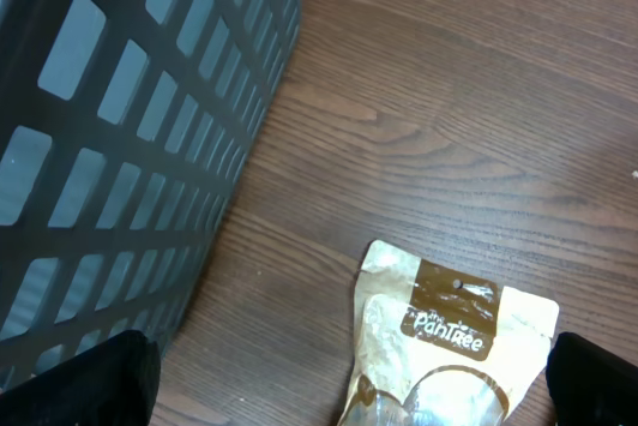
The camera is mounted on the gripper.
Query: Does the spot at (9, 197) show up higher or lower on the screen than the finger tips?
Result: The spot at (9, 197) is higher in the photo.
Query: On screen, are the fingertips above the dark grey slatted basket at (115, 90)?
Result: No.
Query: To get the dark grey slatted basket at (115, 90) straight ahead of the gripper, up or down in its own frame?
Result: You'd move up.
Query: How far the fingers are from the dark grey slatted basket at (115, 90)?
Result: Around 106 mm to the dark grey slatted basket.
